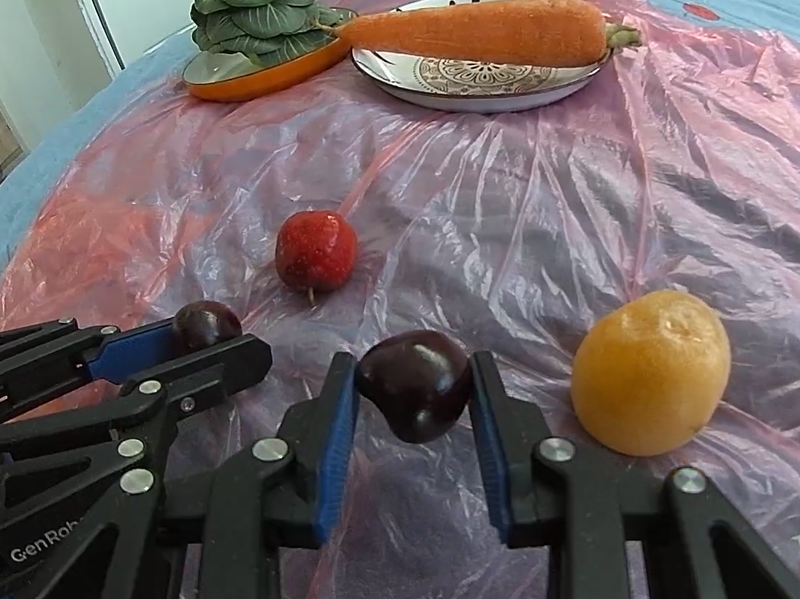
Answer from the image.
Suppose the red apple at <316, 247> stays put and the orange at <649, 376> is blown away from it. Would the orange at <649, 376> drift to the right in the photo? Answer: Yes.
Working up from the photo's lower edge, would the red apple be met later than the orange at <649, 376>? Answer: Yes.
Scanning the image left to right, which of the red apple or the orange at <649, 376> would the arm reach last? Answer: The orange.
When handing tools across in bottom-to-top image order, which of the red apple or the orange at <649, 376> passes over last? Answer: The red apple.
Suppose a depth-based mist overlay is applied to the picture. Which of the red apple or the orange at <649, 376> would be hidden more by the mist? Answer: The red apple.
